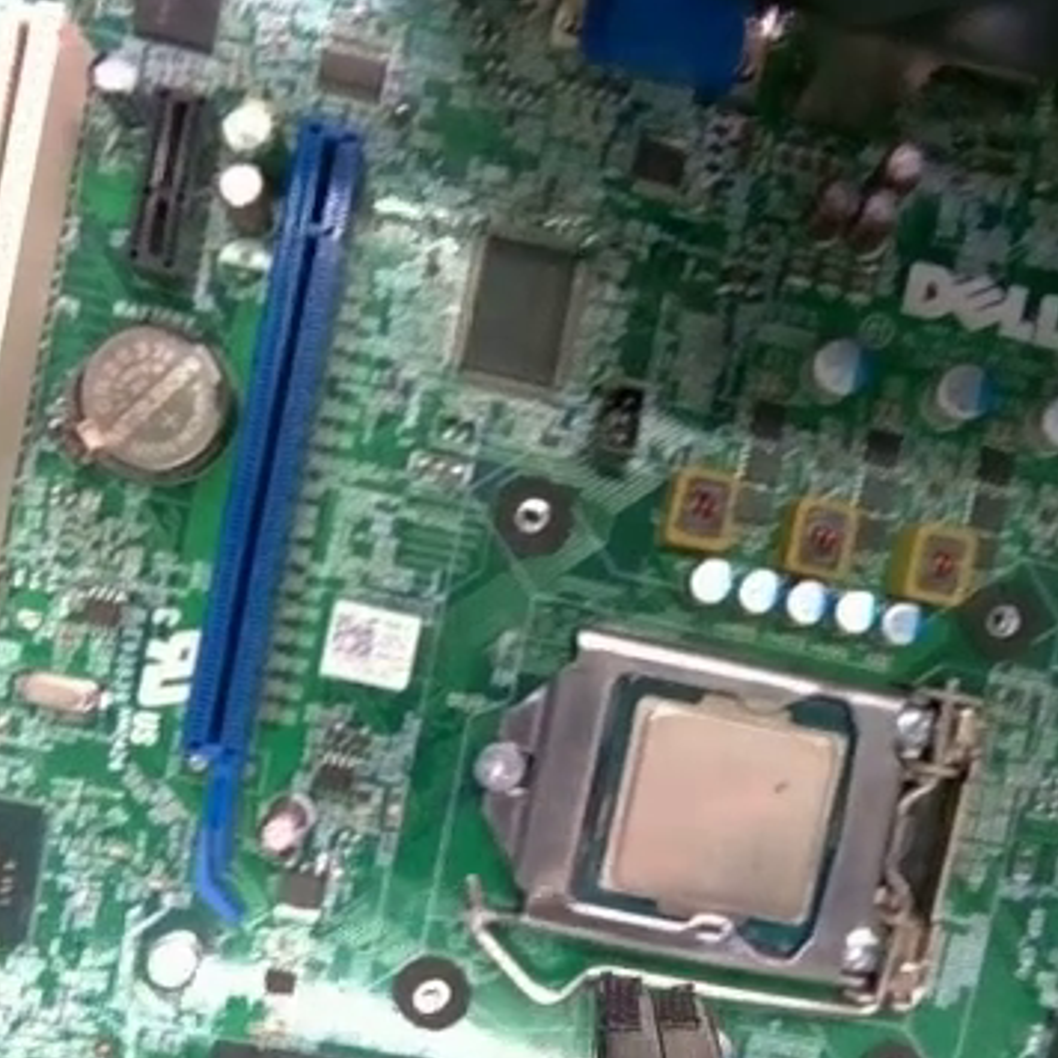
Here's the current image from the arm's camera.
The cpu: which way does the coin battery have to move to get there, right or left? Right.
The coin battery is the destination. Which way should the metal-framed socket be pushed: left or right? Left.
in this photo, which way does the metal-framed socket have to slide to end up at the green motherboard at (545, 459): right or left? Left.
The direction from the cpu to the green motherboard at (545, 459) in the image: down or up? Up.
Relative to the coin battery, is the cpu up or down in the image? Down.
